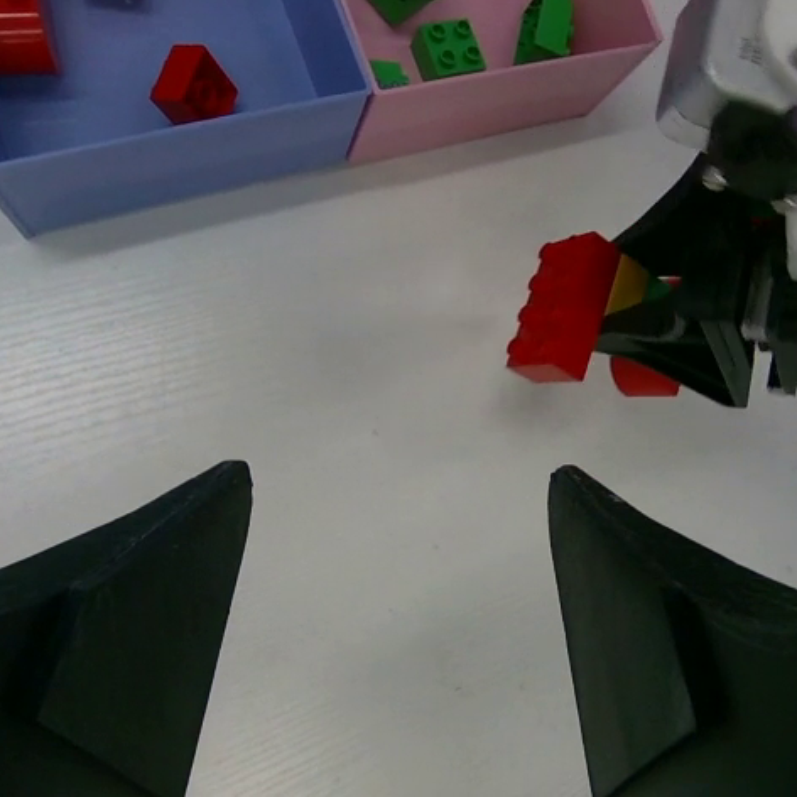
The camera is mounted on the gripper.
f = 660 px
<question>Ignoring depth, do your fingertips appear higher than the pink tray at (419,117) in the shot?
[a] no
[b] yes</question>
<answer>[a]</answer>
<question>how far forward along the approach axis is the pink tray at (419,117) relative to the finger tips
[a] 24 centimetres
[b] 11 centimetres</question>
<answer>[a]</answer>
